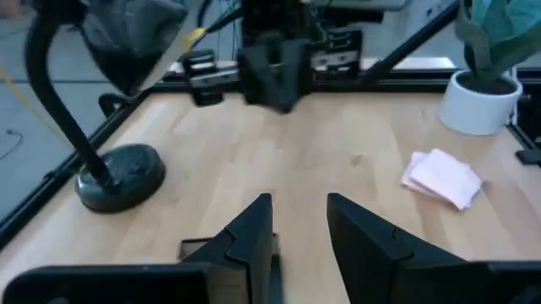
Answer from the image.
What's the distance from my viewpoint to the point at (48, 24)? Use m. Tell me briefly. The point at (48, 24) lies at roughly 0.280 meters from the camera.
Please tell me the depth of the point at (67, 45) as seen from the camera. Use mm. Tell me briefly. The point at (67, 45) appears at a camera distance of 3818 millimeters.
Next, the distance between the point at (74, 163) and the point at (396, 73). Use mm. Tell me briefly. The 3D distance between the point at (74, 163) and the point at (396, 73) comes to 641 millimeters.
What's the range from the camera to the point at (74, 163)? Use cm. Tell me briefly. Measured from the camera, the point at (74, 163) is 45.5 centimeters away.
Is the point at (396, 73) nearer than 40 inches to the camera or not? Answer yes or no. yes
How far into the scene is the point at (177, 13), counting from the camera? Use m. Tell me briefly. Measured from the camera, the point at (177, 13) is 0.286 meters away.
